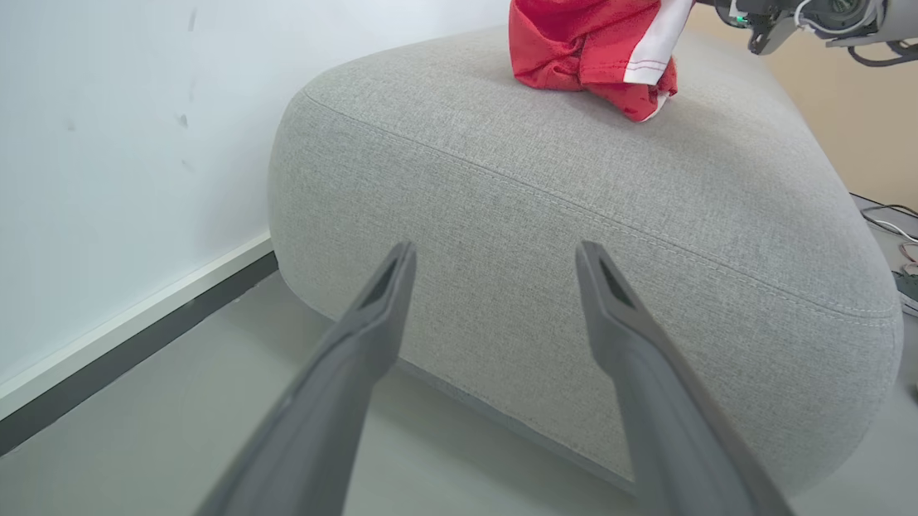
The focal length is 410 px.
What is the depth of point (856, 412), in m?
0.256
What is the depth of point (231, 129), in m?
0.442
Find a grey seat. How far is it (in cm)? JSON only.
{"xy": [543, 200], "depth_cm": 28.8}
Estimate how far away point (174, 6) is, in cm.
34.3
